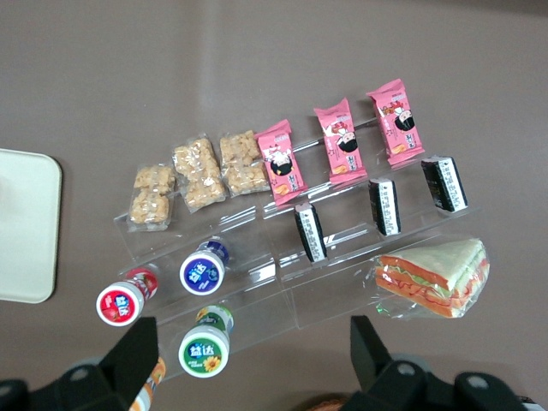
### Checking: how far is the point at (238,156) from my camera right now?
541 mm.

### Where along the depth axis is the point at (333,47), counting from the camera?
553 mm.

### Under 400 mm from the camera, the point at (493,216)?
No.

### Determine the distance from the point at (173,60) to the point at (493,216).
624 mm.

